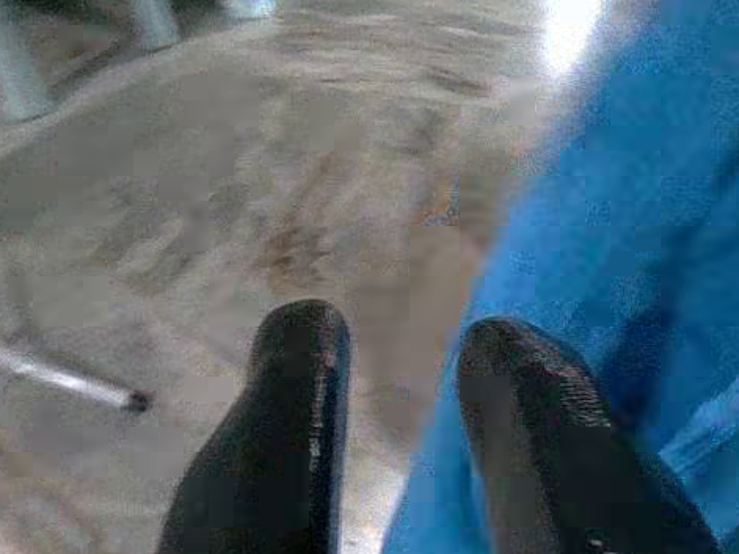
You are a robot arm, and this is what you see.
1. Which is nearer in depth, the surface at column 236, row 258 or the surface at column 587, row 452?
the surface at column 587, row 452
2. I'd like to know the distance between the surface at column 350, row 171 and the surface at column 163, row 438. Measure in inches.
26.2 in
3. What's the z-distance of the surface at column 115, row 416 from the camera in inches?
36.2 in
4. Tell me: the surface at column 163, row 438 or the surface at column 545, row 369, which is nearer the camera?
the surface at column 545, row 369
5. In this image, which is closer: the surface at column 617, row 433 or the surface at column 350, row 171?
the surface at column 617, row 433
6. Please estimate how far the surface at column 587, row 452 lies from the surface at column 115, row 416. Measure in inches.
37.7 in
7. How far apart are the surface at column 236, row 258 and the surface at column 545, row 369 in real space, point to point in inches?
43.3 in
